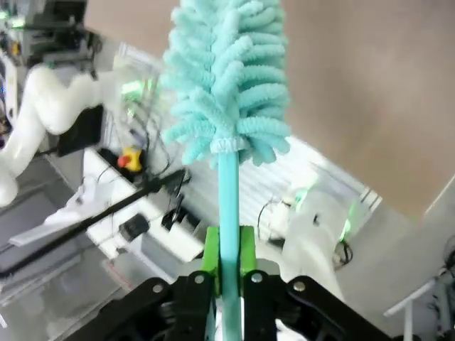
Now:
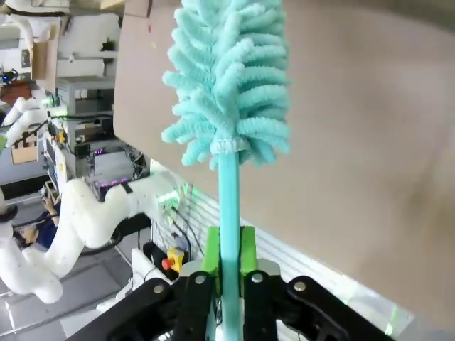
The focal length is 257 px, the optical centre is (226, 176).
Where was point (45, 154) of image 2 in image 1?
out of view
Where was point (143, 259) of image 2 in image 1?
[96, 159]
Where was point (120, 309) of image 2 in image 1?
on the gripper
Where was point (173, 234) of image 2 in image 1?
[131, 130]
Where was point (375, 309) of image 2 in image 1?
[334, 200]
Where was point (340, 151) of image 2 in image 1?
[318, 37]
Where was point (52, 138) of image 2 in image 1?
[5, 52]
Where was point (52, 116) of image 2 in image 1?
[9, 27]
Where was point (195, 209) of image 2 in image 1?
[157, 103]
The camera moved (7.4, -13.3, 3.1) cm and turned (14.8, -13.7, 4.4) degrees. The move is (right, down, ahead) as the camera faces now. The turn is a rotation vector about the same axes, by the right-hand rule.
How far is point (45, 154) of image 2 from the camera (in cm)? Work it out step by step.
Match in image 1: out of view, so can't triangulate
Depth ≈ 246.6 cm
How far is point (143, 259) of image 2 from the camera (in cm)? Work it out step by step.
Match in image 1: (96, 159)
Lens distortion: too large to triangulate
Depth ≈ 106.5 cm
